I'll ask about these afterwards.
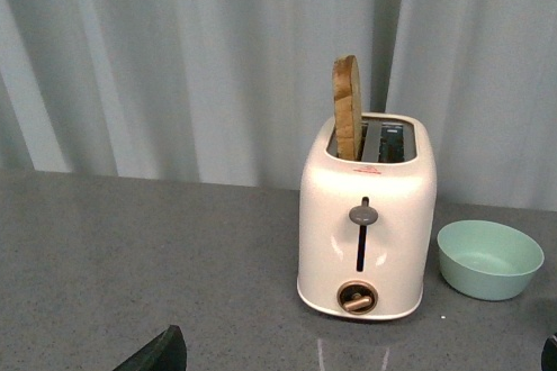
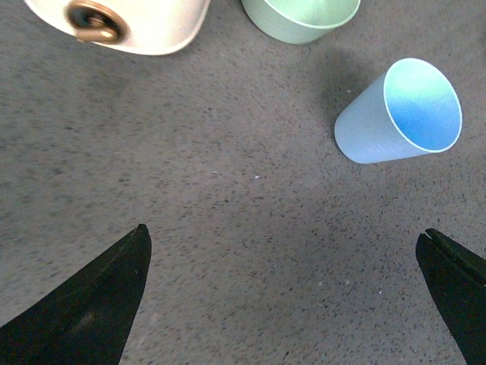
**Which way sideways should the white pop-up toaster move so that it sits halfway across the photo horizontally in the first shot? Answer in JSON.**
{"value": "left"}

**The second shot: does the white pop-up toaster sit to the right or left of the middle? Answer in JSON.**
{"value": "left"}

